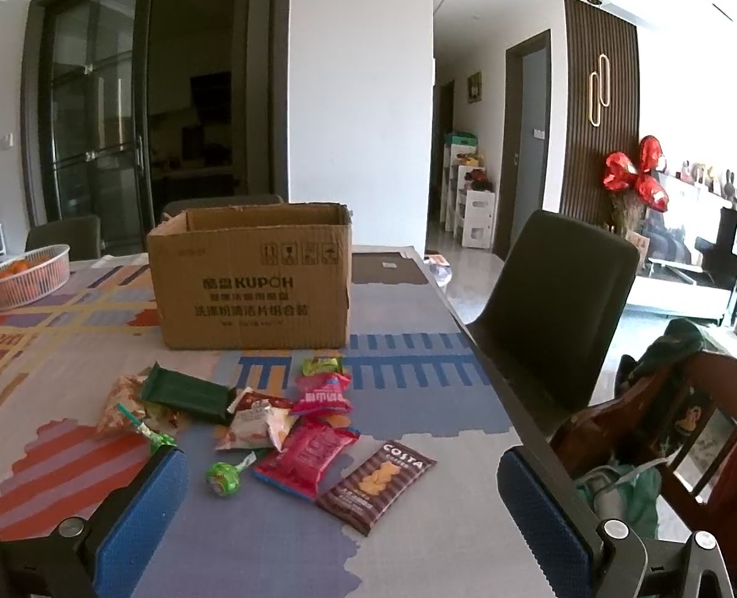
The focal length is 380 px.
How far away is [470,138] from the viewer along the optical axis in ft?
12.75

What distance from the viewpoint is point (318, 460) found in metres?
0.26

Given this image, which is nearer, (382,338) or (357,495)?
(357,495)

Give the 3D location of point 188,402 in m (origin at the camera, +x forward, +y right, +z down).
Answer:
(0.298, -0.160, 0.090)

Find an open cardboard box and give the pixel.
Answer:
[254, 276]

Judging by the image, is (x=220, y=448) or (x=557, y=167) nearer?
(x=220, y=448)

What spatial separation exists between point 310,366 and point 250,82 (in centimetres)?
161.4

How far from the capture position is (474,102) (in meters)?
3.82

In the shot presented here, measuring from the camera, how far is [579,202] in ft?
7.54

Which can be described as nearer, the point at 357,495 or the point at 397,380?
the point at 357,495

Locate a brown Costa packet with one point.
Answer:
(376, 483)

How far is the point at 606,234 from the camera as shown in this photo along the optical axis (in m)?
0.66

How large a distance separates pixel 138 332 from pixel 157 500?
0.47m

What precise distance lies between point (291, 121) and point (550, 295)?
119.7cm

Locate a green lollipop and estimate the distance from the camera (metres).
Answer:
(224,475), 0.229 metres

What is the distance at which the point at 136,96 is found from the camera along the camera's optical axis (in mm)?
1364

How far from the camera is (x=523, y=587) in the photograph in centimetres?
17.1

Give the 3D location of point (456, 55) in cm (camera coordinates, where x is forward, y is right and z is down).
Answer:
(386.3, 112.3, -302.6)

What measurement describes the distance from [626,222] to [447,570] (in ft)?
9.13

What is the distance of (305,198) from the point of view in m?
1.54
